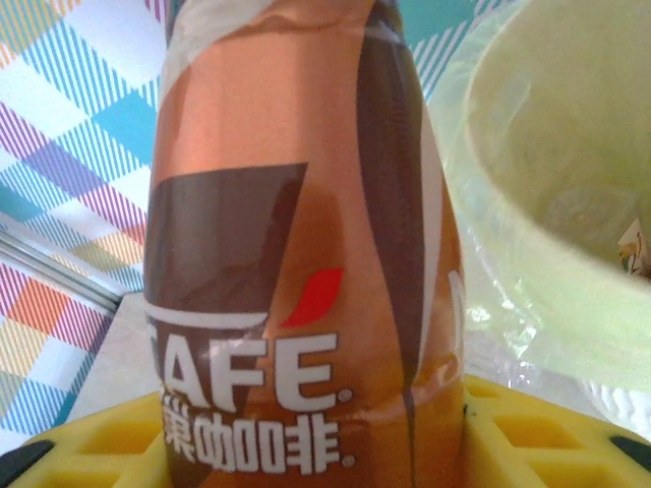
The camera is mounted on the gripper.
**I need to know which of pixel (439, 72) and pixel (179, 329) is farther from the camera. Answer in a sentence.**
The farther one is pixel (439, 72).

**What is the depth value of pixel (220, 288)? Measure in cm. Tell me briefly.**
5.5 centimetres.

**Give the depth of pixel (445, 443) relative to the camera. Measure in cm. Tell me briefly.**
Depth: 6.4 centimetres.

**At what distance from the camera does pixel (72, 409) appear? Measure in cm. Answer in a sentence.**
It's 74.9 centimetres away.

